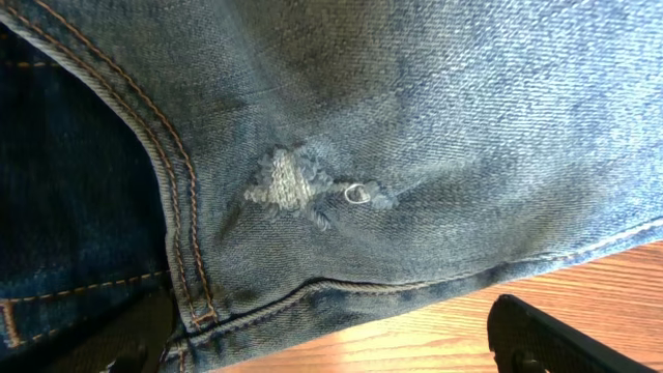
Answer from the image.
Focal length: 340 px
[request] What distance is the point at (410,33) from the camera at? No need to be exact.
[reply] about 12 centimeters
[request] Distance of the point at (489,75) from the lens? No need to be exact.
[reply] about 12 centimeters
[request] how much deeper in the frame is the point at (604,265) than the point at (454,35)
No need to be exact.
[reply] about 7 centimeters
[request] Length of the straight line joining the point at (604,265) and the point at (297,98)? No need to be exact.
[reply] about 19 centimeters
